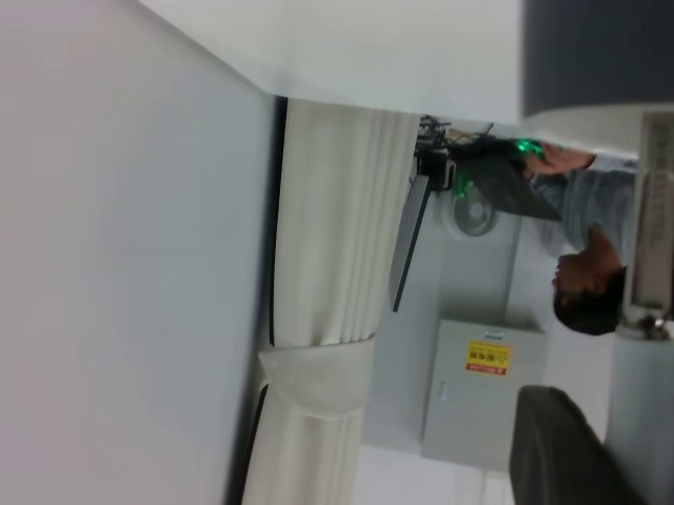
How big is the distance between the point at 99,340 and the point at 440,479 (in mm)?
3152

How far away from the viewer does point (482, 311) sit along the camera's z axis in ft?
10.629

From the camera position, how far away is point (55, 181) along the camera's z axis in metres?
0.374

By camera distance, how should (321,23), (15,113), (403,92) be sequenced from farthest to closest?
(403,92) > (321,23) > (15,113)

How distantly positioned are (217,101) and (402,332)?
9.278ft

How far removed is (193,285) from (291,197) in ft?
0.788

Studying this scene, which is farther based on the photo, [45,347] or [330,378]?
[330,378]

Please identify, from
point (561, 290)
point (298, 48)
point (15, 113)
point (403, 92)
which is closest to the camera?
point (15, 113)

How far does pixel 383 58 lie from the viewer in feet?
1.510

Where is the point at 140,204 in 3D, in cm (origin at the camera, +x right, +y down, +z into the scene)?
(-14.3, -4.0, 48.3)

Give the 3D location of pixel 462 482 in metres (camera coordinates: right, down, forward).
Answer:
(0.672, 1.151, 3.303)

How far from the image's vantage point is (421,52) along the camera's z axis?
0.419m

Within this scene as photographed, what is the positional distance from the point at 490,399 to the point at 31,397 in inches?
121.37

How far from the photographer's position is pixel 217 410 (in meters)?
0.781

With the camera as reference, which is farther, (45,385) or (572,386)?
(572,386)

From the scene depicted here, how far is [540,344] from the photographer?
10.440 feet

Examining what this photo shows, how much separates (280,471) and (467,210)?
2375 mm

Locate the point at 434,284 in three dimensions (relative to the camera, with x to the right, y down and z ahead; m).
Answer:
(0.527, 0.136, 3.283)

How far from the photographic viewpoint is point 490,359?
3.236 meters

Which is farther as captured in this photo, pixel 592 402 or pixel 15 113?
pixel 592 402

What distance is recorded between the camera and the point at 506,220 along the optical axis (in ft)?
10.466

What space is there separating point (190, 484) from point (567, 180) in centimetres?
174.1

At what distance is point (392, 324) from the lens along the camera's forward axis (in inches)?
131.68
